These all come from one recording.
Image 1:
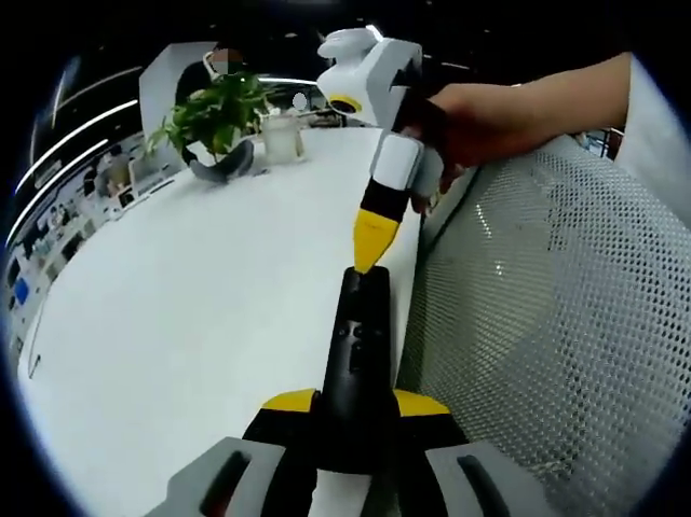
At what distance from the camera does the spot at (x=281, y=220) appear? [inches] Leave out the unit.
11.4

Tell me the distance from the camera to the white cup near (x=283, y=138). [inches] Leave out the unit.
18.3

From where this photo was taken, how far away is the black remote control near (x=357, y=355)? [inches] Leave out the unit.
4.5

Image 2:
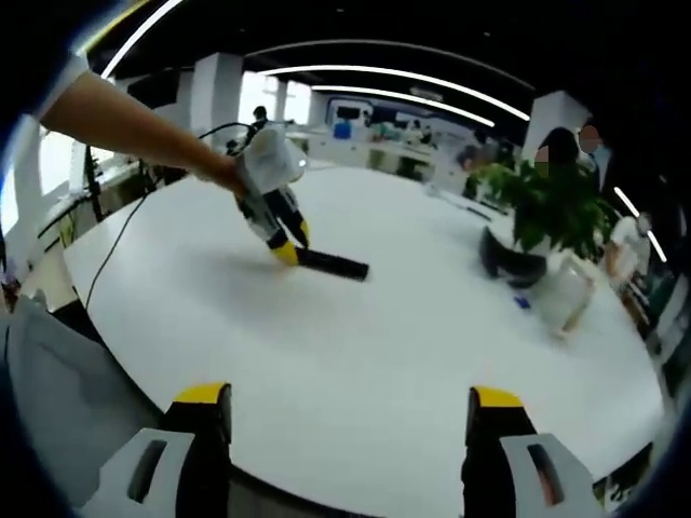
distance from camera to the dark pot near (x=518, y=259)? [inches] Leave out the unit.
16.1

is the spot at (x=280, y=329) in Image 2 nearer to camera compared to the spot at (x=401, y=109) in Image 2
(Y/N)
Y

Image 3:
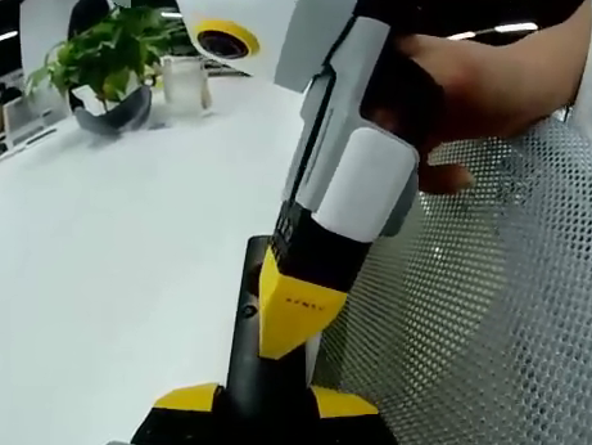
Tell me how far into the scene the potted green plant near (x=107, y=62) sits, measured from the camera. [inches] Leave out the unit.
15.5

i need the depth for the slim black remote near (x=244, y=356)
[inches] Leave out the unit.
4.0

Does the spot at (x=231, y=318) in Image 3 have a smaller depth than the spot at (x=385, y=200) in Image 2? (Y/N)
Y

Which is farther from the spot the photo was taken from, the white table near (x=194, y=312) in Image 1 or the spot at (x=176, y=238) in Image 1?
spot at (x=176, y=238) in Image 1

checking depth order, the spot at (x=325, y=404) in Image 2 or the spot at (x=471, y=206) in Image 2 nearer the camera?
spot at (x=325, y=404) in Image 2

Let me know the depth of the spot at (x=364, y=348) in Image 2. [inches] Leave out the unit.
10.0

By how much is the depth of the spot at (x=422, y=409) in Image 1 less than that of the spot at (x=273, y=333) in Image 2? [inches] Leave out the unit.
6.6

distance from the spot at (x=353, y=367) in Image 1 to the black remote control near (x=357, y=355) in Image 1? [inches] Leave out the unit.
0.3

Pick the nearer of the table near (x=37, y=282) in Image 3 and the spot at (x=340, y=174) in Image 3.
spot at (x=340, y=174) in Image 3

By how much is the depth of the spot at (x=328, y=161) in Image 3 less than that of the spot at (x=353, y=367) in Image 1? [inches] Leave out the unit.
1.8

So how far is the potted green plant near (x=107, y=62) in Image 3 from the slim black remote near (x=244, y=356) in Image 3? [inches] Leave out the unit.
24.3

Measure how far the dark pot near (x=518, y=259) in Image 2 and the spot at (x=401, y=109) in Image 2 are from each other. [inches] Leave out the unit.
162.9

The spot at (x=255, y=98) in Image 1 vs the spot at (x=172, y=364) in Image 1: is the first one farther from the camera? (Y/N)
Y

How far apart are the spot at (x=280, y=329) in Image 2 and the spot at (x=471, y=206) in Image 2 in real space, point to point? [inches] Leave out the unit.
36.4

